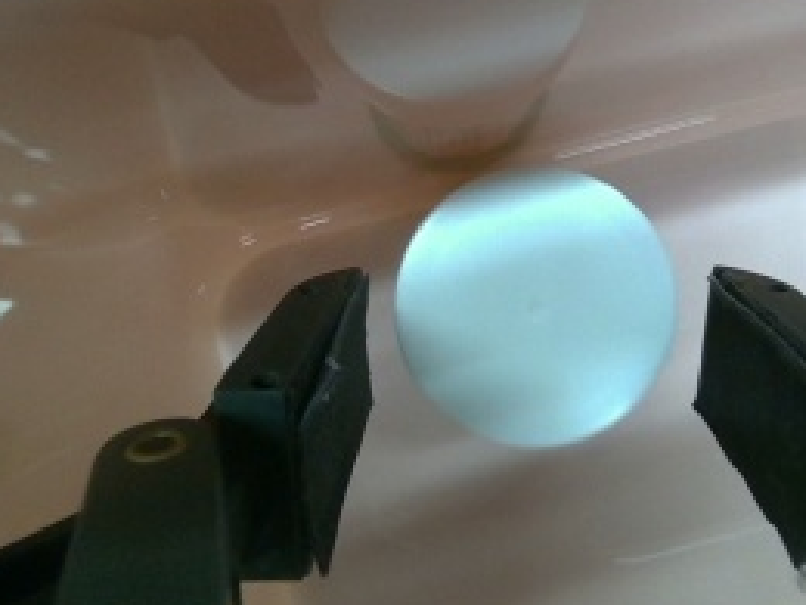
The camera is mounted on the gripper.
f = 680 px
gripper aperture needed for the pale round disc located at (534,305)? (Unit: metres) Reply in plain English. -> The width across the pale round disc located at (534,305) works out to 0.040m.
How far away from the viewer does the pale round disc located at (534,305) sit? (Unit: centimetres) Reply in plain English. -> The distance between the lens and the pale round disc located at (534,305) is 9.7cm.
